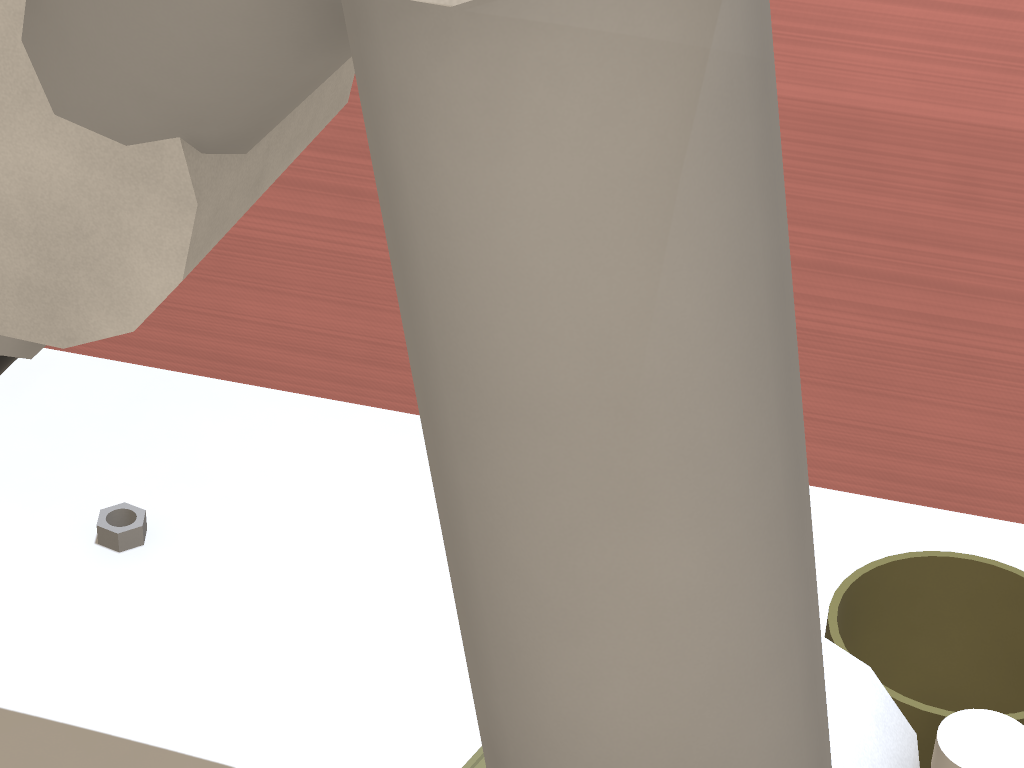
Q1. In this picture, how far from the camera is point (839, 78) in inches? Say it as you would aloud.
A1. Thirty-eight inches

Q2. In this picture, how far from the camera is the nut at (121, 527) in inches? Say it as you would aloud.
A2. Thirty-four inches

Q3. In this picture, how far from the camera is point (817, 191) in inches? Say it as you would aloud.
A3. Thirty-nine inches

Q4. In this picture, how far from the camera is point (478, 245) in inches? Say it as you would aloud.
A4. Fifteen inches

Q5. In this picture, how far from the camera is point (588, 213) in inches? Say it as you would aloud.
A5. Fourteen inches

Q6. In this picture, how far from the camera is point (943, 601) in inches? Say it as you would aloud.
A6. Twenty-nine inches

